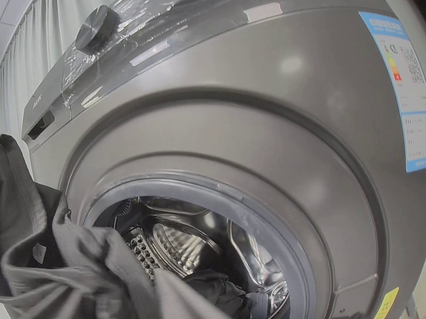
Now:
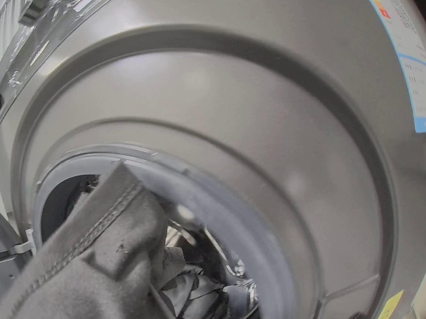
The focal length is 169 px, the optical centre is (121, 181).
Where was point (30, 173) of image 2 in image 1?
[81, 189]
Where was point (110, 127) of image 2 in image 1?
[179, 159]
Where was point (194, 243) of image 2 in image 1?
[219, 252]
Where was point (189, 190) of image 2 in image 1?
[244, 213]
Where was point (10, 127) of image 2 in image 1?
[62, 147]
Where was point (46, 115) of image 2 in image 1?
[107, 139]
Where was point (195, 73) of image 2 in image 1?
[254, 127]
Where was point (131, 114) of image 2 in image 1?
[199, 151]
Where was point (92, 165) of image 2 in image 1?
[156, 188]
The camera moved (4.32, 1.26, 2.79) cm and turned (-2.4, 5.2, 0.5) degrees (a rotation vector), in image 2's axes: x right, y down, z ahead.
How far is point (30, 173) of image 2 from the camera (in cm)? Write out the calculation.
In image 1: (81, 189)
Lens distortion: too large to triangulate
Estimated depth ≈ 21.4 cm
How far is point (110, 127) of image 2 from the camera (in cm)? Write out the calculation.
In image 1: (179, 159)
Lens distortion: small
Corrected for the turn = (179, 159) rotated by (2.4, -5.2, -0.5) degrees = (162, 152)
Disparity in x = 162 - 110 = 52 px
Pixels from centre = 162 - 121 = 41 px
Depth = (focal length * move right - pixels from centre * move ahead) / disparity = (169 * 4.32 - 41 * 2.79) / 52 = (730.08 - 114.39) / 52 = 615.69 / 52 = 11.8 cm
